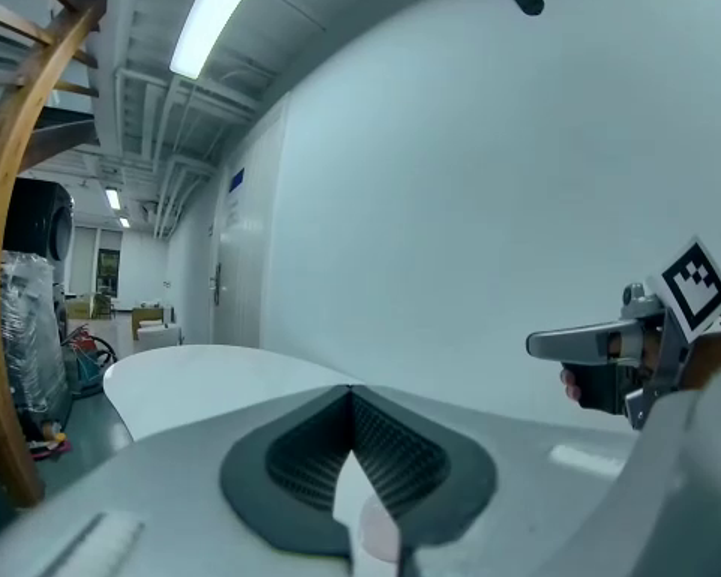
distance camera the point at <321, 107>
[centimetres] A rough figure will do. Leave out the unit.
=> 80
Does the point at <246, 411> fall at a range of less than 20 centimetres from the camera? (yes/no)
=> no
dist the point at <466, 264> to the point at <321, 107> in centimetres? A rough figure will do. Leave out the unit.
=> 89
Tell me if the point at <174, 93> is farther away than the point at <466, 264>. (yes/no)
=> yes
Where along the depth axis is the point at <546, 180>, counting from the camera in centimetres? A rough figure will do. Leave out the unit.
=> 35
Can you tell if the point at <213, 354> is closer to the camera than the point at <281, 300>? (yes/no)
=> yes
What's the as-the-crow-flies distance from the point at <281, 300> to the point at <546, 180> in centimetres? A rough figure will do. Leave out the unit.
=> 94
